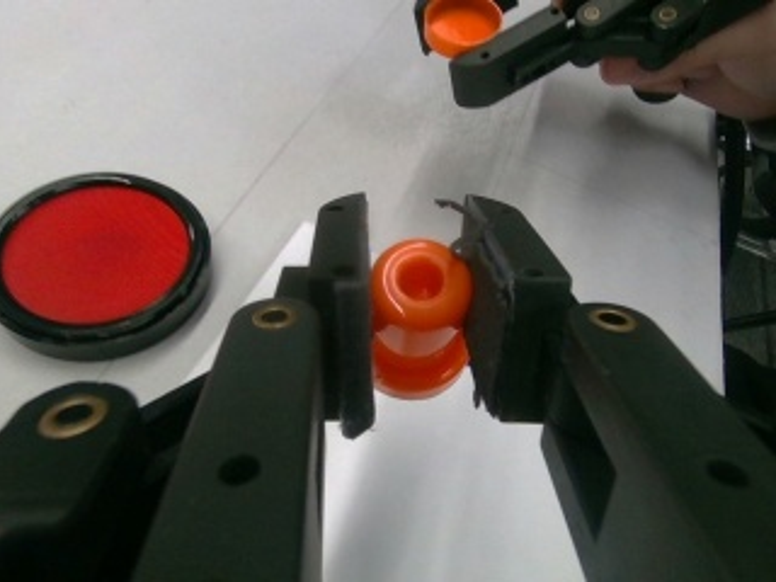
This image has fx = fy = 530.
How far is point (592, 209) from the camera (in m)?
0.243
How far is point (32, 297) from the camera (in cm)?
15.6
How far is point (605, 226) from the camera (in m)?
0.238
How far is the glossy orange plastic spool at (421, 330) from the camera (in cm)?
10.3
